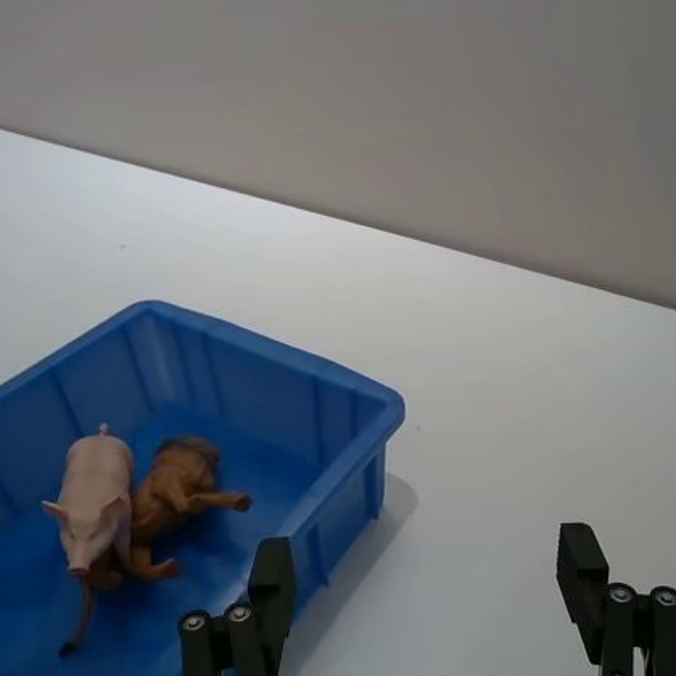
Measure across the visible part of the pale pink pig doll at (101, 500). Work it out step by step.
True span ≈ 3.0 cm
Opposite edges: (58, 499), (129, 502)
Span in pixels = √((129 − 58)² + (502 − 499)²) = 71 px
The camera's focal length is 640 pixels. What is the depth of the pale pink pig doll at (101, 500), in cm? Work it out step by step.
Distance from the camera = focal length × true span ÷ span in pixels = 640 × 3.0 ÷ 71 = 27.0 cm
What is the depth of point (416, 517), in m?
0.345
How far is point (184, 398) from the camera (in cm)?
39.5
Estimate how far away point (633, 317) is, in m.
0.496
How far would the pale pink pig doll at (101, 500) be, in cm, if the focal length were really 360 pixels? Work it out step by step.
Distance from the camera = focal length × true span ÷ span in pixels = 360 × 3.0 ÷ 71 = 15.2 cm
